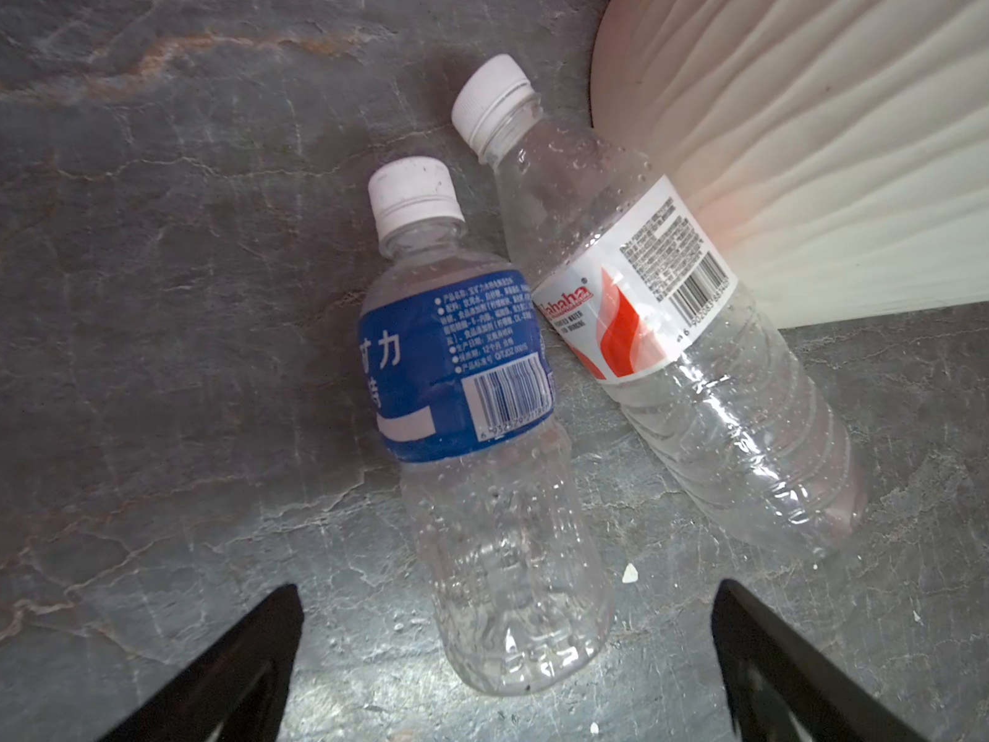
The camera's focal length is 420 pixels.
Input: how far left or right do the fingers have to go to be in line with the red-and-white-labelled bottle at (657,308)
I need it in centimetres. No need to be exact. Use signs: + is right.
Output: +6
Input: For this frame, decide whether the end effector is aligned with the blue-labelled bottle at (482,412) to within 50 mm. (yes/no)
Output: Yes.
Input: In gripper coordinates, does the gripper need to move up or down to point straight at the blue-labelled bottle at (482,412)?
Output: up
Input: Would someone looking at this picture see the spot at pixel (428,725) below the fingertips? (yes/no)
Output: Yes.
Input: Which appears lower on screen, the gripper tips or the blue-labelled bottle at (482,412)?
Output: The gripper tips.
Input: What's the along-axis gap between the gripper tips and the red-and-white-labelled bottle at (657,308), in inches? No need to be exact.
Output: 3
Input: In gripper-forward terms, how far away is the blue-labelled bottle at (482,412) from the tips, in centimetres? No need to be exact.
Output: 4
